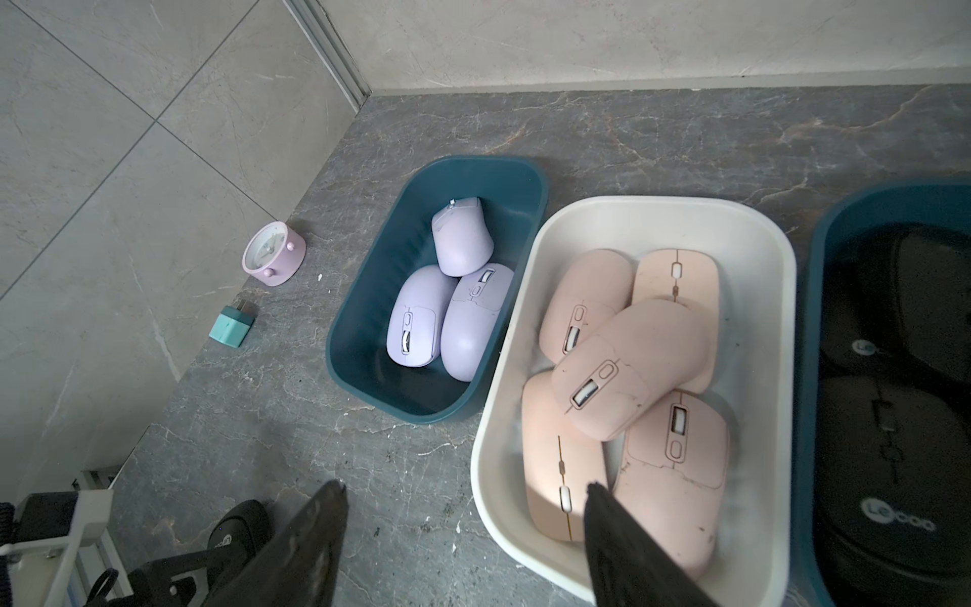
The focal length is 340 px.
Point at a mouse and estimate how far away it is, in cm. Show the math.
Location: (591, 294)
Opposite edges: (539, 332), (627, 260)
Size in pixels = √((627 - 539)² + (332 - 260)²) = 114 px
True size ≈ 9.2 cm
Depth = focal length × true size / size in pixels = 340 × 9.2 / 114 = 27.4 cm
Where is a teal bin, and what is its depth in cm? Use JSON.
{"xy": [420, 395], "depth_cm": 32.8}
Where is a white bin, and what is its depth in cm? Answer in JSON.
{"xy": [635, 226], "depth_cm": 27.0}
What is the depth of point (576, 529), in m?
0.224
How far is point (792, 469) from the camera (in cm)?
16.8
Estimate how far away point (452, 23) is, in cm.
46.9
